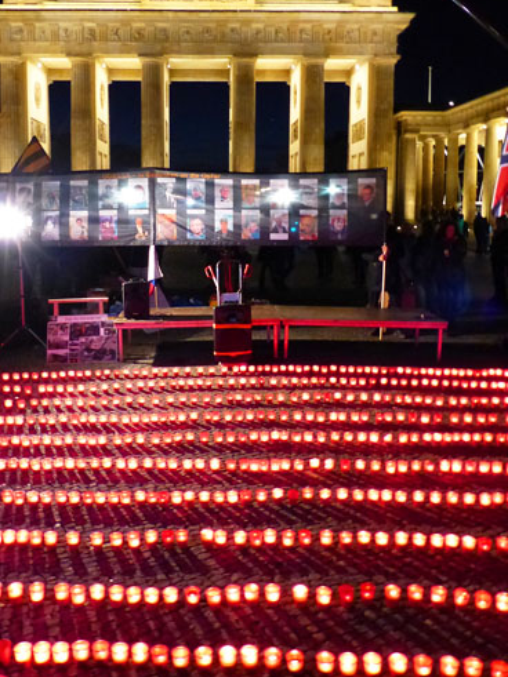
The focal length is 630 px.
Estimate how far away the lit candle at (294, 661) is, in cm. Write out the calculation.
Opposite edges: (294, 649), (294, 673)
Actual size ≈ 12.4 cm
Apparent size = 673 − 649 = 24 px
Depth = focal length × actual size ÷ apparent size = 630 × 12.4 ÷ 24 = 325.5 cm
